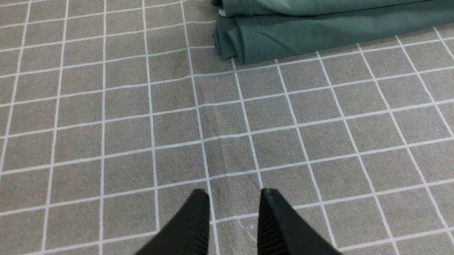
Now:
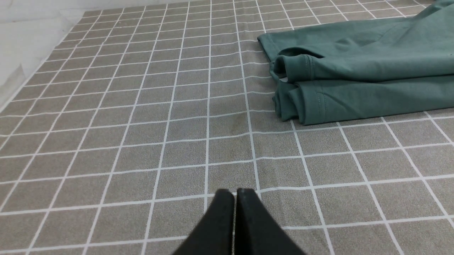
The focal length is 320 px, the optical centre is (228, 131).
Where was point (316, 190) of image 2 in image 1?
[253, 135]
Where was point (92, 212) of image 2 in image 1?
[45, 172]
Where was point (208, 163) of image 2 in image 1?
[152, 112]
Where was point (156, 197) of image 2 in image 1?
[106, 153]
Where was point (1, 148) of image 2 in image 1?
out of view
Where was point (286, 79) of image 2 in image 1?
[224, 13]
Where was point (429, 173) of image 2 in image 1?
[350, 112]
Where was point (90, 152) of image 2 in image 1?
[27, 105]
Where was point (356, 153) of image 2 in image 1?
[289, 95]
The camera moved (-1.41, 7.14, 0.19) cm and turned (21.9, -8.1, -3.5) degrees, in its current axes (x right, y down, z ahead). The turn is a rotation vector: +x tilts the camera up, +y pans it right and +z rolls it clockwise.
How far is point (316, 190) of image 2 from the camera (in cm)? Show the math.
Same point in image 1: (253, 135)
Lens distortion: small
Without the rotation = (253, 135) rotated by (-21.9, 8.1, 3.5) degrees = (300, 269)
Parallax in y = 269 - 190 = 79 px
Pixels from centre = 269 - 131 = 138 px
Depth = (focal length * move down - pixels from centre * move ahead) / parallax = (320 * 7.14 - 138 * 0.19) / 79 = (2284.8 - 26.22) / 79 = 2258.58 / 79 = 28.6 cm
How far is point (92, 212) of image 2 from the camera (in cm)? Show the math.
Same point in image 1: (45, 172)
Lens distortion: small
Without the rotation = (45, 172) rotated by (-21.9, 8.1, 3.5) degrees = (77, 290)
Parallax in y = 290 - 212 = 78 px
Pixels from centre = 290 - 131 = 159 px
Depth = (focal length * move down - pixels from centre * move ahead) / parallax = (320 * 7.14 - 159 * 0.19) / 78 = (2284.8 - 30.21) / 78 = 2254.59 / 78 = 28.9 cm
